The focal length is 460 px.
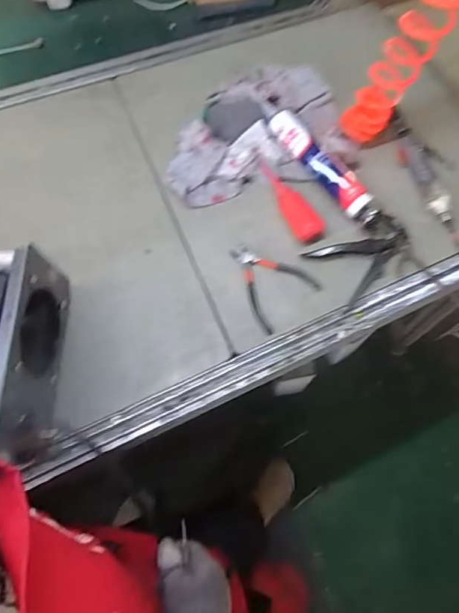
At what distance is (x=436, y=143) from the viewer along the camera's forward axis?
0.83 m

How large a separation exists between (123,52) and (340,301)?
709 millimetres

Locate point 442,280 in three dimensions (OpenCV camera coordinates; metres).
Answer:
(0.353, -0.043, 0.733)

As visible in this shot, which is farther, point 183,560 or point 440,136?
point 440,136

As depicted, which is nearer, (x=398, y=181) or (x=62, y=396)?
(x=62, y=396)

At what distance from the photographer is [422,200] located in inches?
29.50

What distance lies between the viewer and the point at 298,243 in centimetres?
74.1

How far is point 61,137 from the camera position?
0.86 meters

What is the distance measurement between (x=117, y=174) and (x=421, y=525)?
1.29m

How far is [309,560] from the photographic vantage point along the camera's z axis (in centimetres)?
130.6

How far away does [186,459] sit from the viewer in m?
1.38

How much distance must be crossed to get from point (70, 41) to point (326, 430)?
46.61 inches

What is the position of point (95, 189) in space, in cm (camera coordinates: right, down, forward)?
(-23.3, -20.8, 82.0)

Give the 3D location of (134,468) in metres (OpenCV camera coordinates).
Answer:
(-0.248, 0.425, 1.361)

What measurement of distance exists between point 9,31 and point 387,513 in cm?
158.0

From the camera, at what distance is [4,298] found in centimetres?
59.3

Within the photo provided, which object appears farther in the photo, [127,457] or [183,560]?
[127,457]

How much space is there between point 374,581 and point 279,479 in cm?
41.5

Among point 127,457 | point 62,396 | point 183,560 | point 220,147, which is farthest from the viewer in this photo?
point 127,457

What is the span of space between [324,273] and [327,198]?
0.452 ft

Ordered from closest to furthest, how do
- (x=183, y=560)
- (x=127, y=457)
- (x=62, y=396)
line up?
(x=183, y=560), (x=62, y=396), (x=127, y=457)

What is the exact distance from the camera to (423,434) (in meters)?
1.49

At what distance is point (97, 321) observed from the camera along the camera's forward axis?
2.370ft
